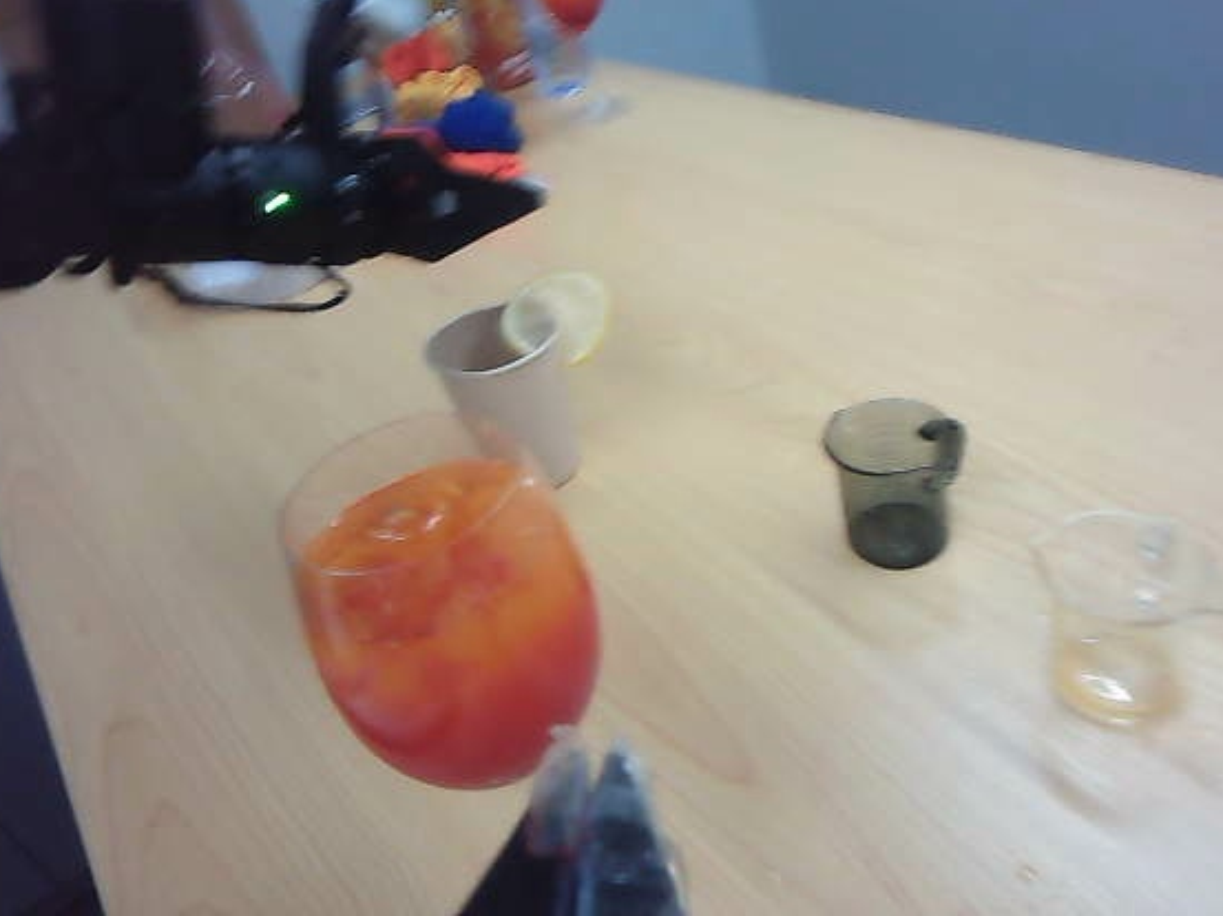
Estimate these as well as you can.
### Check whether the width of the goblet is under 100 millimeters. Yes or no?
yes

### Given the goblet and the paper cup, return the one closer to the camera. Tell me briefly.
The goblet is nearer.

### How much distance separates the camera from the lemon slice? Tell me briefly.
It's about 546 millimeters away.

